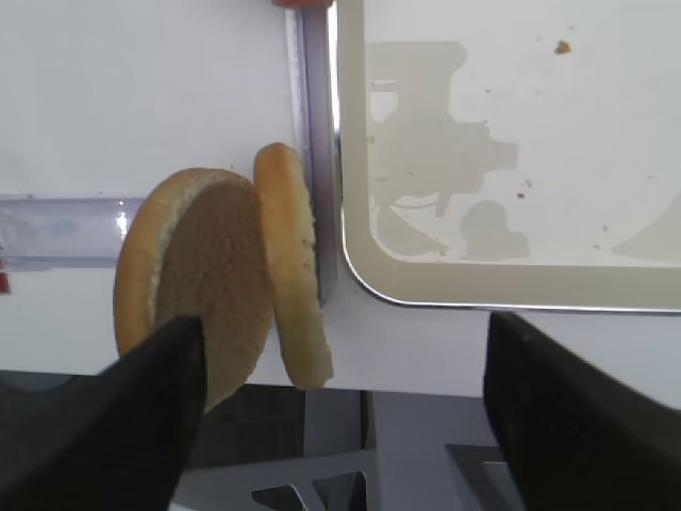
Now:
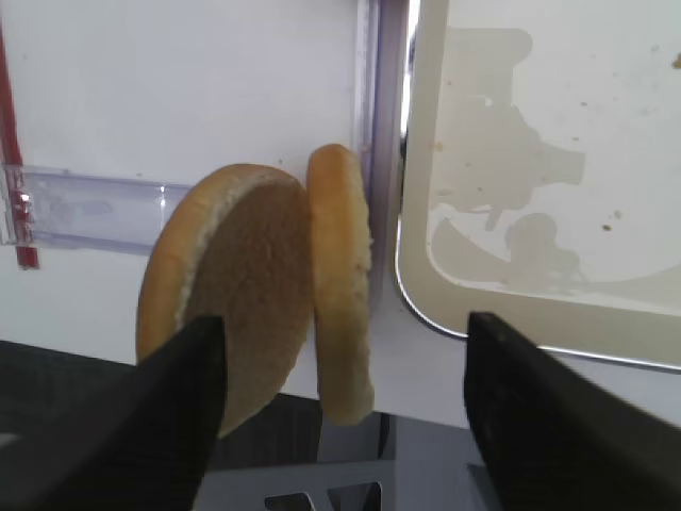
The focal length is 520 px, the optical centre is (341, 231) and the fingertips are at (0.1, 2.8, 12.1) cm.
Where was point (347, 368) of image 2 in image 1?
[302, 332]
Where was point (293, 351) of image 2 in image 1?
[260, 338]
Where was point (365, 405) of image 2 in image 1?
[323, 365]
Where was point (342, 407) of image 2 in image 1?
[302, 370]
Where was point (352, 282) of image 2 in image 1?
[300, 255]
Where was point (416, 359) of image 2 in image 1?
[375, 334]
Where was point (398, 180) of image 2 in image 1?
[337, 171]
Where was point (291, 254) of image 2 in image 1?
[249, 248]
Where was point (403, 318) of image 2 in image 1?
[359, 298]
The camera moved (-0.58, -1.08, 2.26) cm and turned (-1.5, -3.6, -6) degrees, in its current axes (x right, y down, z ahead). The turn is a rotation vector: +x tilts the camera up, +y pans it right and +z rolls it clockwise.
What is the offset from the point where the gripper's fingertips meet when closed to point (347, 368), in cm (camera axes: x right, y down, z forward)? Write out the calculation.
Match in image 1: (302, 332)
Lens distortion: small
Corrected for the turn = (302, 332) rotated by (1.5, 3.6, 6) degrees = (325, 315)
Parallax in y = 315 - 368 = -53 px
Pixels from centre = 315 - 231 = 84 px
Depth = (focal length × move down - pixels from centre × move ahead) / parallax = (520 × (-1.08) - 84 × 2.26) / (-53) = (-561.6 - 189.84) / (-53) = -751.44 / (-53) = 14.2 cm
Right of the camera = (x - centre x) × depth / focal length = (347 - 341) × 14.2 / 520 = 0.2 cm
Down from the camera = (y - centre y) × depth / focal length = (368 - 231) × 14.2 / 520 = 3.7 cm
From the fingertips = (right, down, depth) - fingertips = (0.2, 3.7, 14.2) - (0.1, 2.8, 12.1) = (0.1, 0.9, 2.1) cm
Would closing now pinch that exact spot? no
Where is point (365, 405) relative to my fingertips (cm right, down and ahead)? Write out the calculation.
Match in image 1: (323, 365)
Lens distortion: small
Corrected for the turn = (323, 365) rotated by (1.5, 3.6, 6) degrees = (343, 350)
Parallax in y = 350 - 405 = -55 px
Pixels from centre = 350 - 231 = 119 px
Depth = (focal length × move down - pixels from centre × move ahead) / parallax = (520 × (-1.08) - 119 × 2.26) / (-55) = (-561.6 - 268.94) / (-55) = -830.54 / (-55) = 15.1 cm
Right of the camera = (x - centre x) × depth / focal length = (365 - 341) × 15.1 / 520 = 0.7 cm
Down from the camera = (y - centre y) × depth / focal length = (405 - 231) × 15.1 / 520 = 5.1 cm
From the fingertips = (right, down, depth) - fingertips = (0.7, 5.1, 15.1) - (0.1, 2.8, 12.1) = (0.6, 2.3, 3.0) cm
Would closing now pinch that exact spot? no
